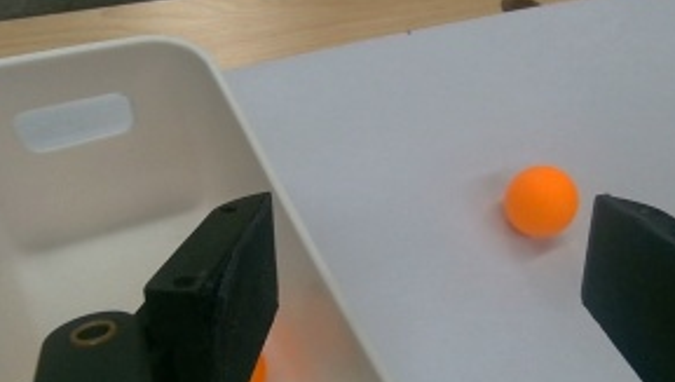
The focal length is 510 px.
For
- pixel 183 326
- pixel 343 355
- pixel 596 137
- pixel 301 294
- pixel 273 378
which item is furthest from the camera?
pixel 596 137

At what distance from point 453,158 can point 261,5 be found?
202 millimetres

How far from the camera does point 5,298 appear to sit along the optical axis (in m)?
0.21

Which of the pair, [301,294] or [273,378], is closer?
[301,294]

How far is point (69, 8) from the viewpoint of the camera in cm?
138.9

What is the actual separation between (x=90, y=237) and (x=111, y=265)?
0.02 m

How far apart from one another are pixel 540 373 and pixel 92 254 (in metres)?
0.22

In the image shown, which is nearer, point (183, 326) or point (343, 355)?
point (183, 326)

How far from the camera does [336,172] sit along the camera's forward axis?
298 millimetres

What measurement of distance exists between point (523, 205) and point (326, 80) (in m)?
0.15

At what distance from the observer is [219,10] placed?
0.40 metres

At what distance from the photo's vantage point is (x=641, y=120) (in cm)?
36.8

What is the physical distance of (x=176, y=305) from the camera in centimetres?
7.0

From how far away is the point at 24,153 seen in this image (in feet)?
0.68

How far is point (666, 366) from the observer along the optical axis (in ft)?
0.24

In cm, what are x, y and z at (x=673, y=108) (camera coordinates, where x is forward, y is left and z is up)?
(38.3, -26.5, 6.5)

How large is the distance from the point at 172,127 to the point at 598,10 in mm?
398

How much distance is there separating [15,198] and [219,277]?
0.18 meters

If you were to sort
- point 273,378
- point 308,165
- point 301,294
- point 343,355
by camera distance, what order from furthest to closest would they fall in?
point 308,165 → point 273,378 → point 301,294 → point 343,355

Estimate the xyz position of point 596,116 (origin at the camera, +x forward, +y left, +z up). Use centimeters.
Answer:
(36.3, -19.1, 5.5)

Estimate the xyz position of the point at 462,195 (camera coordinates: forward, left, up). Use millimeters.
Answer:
(301, -76, -3)

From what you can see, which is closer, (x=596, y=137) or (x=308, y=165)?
(x=308, y=165)

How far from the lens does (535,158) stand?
32.9 cm
